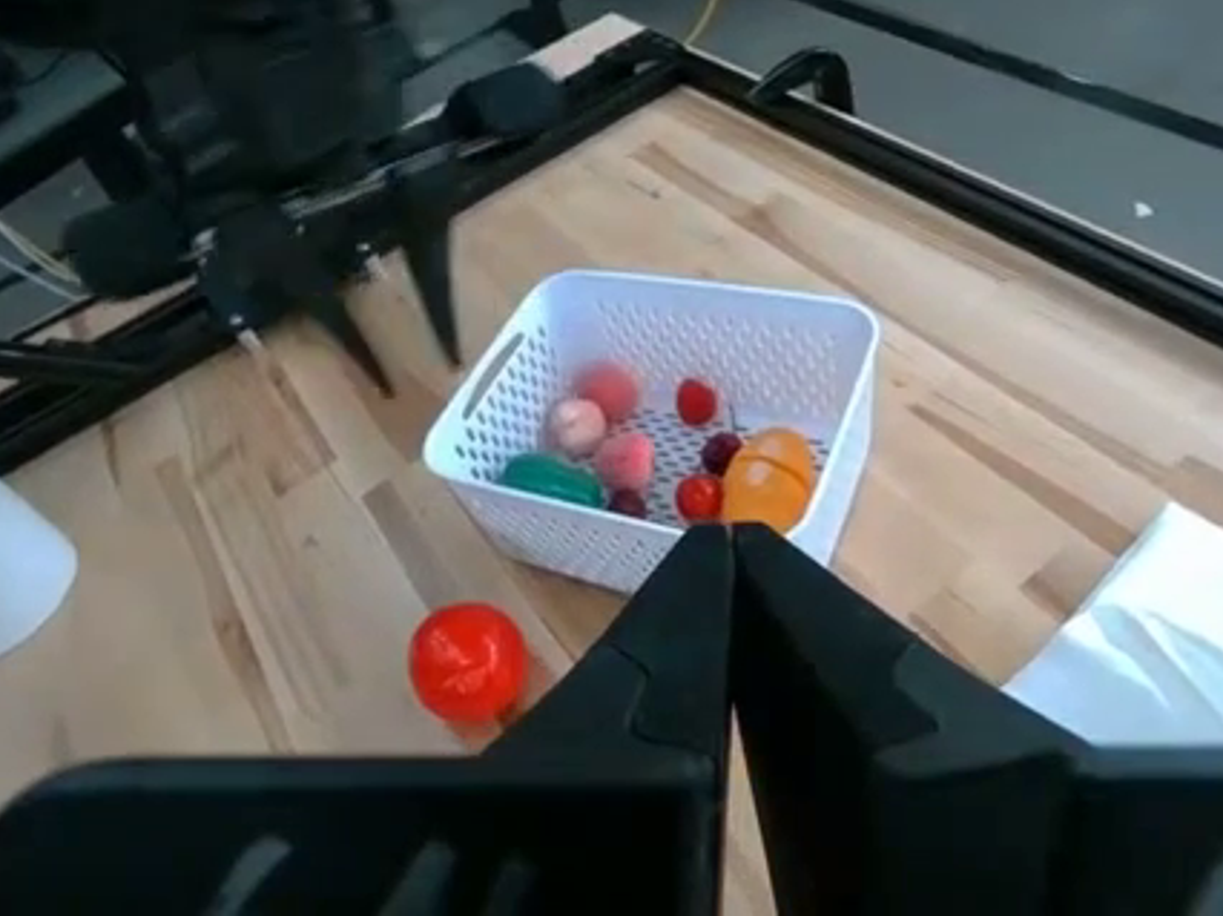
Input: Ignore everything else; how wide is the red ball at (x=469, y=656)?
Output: About 52mm.
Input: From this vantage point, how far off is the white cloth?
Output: About 344mm.
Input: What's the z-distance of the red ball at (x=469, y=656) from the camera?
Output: About 420mm.
